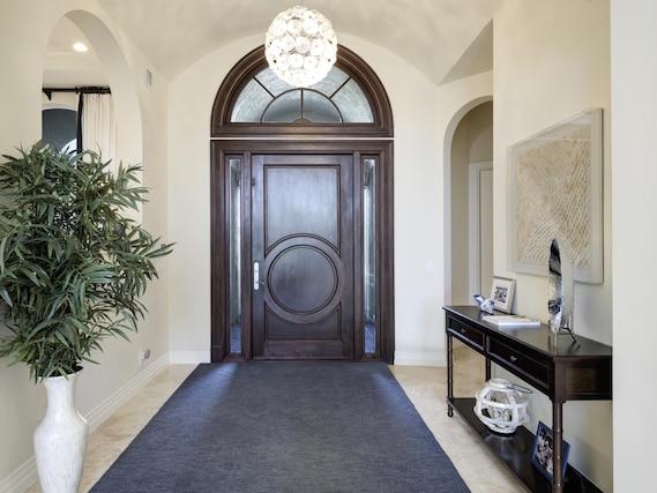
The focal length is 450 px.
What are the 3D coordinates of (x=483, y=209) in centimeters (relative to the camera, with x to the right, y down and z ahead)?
(193, -46, 568)

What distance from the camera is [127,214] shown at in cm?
374

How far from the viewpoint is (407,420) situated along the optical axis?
3163 mm

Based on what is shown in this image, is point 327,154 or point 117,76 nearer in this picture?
point 117,76

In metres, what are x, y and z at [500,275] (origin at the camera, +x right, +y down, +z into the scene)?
(1.21, 0.20, 3.19)

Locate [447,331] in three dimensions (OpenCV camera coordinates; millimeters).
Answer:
(862, 620, 3291)

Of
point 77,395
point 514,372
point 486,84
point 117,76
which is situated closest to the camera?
point 514,372

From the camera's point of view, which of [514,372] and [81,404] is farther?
[81,404]

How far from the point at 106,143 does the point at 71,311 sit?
3976 mm

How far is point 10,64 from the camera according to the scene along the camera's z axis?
7.26ft

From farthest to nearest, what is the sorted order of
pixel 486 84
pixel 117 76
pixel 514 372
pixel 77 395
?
pixel 486 84
pixel 117 76
pixel 77 395
pixel 514 372

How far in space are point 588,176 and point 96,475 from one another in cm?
295

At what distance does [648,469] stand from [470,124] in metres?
4.86

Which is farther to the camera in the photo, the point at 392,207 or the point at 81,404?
the point at 392,207

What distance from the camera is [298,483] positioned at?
7.69 feet

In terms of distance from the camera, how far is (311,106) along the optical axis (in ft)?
15.6

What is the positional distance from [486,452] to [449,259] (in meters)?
2.29

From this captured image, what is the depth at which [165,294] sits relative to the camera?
4.56m

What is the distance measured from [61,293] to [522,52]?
288cm

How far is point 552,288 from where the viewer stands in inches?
83.4

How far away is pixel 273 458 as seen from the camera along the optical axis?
2.61 metres

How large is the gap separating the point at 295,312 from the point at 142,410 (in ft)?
6.00

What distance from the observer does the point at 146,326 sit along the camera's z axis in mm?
4032
